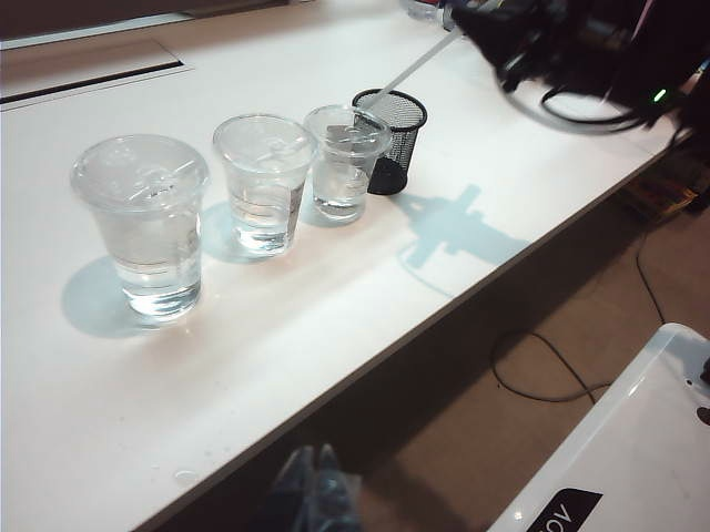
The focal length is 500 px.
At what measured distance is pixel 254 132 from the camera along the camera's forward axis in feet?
1.58

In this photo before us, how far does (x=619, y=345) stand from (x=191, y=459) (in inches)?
59.63

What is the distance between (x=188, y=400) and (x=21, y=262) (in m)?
0.23

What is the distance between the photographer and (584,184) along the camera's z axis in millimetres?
749

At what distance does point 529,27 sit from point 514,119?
1.451 feet

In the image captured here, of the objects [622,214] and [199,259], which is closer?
[199,259]

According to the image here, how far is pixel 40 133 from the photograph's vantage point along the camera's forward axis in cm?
61.7

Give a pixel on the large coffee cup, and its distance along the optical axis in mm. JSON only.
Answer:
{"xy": [142, 222], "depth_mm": 363}

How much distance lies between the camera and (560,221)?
67.7cm

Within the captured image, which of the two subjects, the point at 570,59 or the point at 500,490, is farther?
the point at 500,490

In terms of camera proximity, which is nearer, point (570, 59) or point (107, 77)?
point (570, 59)

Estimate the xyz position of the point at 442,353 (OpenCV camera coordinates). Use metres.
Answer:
(0.222, 0.245, 1.439)

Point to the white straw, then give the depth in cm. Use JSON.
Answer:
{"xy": [413, 69], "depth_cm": 87.1}

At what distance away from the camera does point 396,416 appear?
4.209ft

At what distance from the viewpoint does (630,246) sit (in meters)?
1.93

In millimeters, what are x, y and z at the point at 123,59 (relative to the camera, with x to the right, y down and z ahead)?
(-363, -315, 764)

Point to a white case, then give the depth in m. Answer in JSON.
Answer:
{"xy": [621, 467], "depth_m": 0.454}

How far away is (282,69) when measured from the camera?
2.730 ft

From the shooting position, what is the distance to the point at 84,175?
1.195 feet

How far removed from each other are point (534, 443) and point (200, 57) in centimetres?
116.1
